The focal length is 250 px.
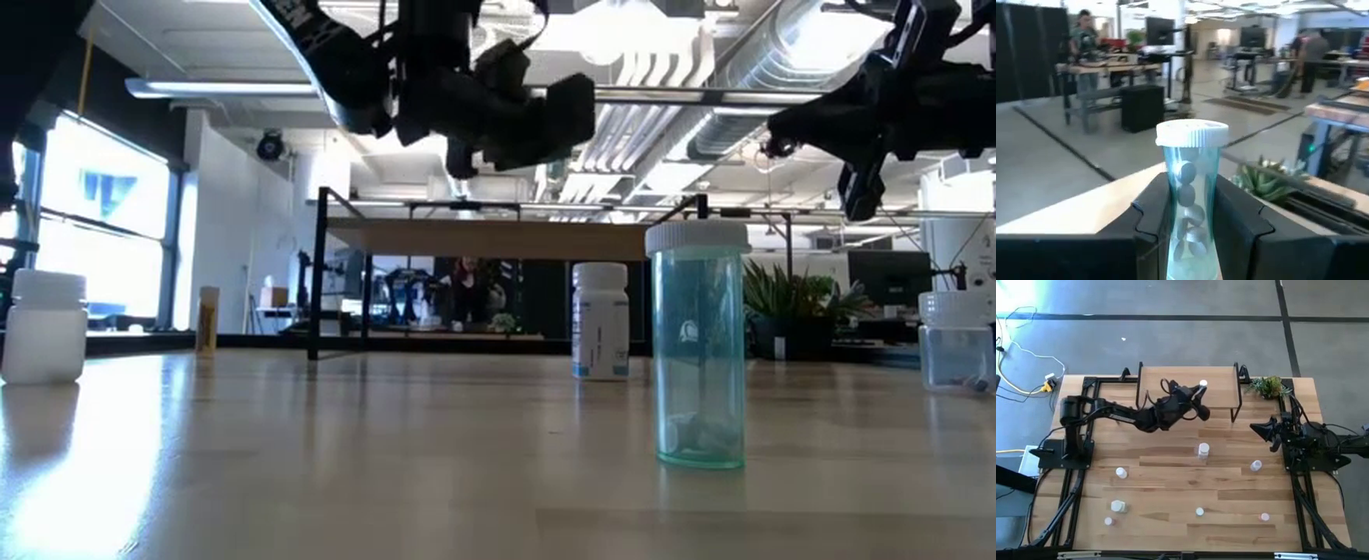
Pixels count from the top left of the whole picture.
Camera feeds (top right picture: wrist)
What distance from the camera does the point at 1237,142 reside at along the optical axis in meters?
2.949

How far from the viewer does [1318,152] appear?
4.572 ft

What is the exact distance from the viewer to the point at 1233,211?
0.255 feet

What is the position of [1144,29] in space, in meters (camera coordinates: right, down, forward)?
(-0.527, -1.506, 3.403)

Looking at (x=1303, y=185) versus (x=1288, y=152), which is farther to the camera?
(x=1288, y=152)

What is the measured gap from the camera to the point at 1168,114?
3.754m

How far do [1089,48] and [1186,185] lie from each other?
332.1cm

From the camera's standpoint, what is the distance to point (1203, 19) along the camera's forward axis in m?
5.169

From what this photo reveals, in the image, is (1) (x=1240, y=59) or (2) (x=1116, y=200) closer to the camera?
(2) (x=1116, y=200)

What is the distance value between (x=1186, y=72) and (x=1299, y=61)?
2398mm

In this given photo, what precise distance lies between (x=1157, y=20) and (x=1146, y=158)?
2110mm

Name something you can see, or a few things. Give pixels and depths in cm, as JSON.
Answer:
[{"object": "ribbed white cap", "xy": [1192, 135], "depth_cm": 8.0}]

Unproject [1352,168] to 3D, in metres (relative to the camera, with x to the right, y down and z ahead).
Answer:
(1.388, 0.233, 2.107)

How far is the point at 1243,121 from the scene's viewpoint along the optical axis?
12.106 feet

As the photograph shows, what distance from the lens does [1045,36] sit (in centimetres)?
389.0

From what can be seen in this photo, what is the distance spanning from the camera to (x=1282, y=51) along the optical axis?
16.593ft

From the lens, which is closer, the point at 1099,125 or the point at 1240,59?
the point at 1099,125

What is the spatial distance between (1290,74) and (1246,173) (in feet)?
17.593
